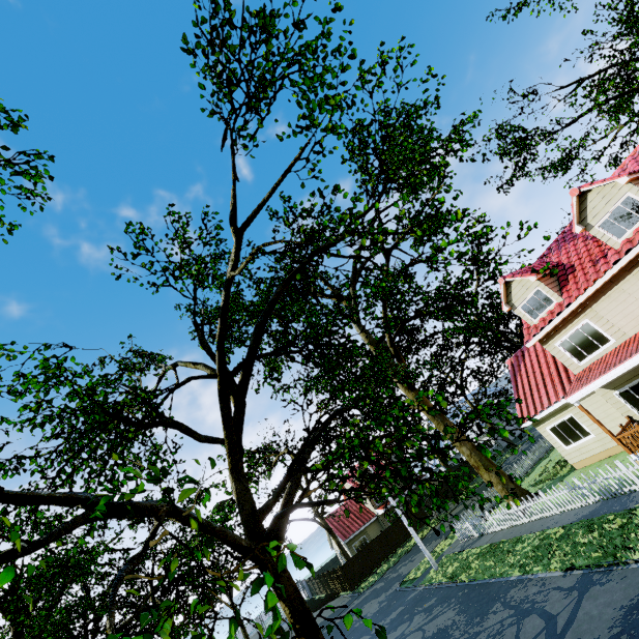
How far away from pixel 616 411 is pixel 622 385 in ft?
7.12

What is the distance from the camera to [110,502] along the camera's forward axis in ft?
11.4

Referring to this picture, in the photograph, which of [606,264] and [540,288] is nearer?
[606,264]

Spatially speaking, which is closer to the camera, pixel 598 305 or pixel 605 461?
pixel 598 305

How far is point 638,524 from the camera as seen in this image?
10.5 meters

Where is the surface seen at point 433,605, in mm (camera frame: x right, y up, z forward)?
(5505, -13815, 16117)

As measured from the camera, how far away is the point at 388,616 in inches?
745

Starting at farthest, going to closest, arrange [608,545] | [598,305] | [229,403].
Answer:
[598,305] > [608,545] > [229,403]

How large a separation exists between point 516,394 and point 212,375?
20.0 metres

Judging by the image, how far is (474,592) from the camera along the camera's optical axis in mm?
14319

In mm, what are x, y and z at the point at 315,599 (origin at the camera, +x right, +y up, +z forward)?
(-560, -36671, 43698)

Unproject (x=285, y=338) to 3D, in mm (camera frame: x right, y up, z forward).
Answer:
(-1152, -618, 11134)

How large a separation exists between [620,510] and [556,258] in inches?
453

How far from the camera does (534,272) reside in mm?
14742

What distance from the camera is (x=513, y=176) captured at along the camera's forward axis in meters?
25.4

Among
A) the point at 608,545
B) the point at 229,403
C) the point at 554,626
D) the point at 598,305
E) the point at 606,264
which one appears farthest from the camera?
the point at 598,305

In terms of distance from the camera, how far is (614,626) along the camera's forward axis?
787cm

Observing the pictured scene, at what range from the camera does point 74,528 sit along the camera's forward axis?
9.48ft

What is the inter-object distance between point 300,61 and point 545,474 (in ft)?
86.5

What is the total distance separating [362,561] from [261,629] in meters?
39.0

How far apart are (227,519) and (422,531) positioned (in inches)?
1300

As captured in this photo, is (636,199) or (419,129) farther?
(419,129)

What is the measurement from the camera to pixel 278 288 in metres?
8.13
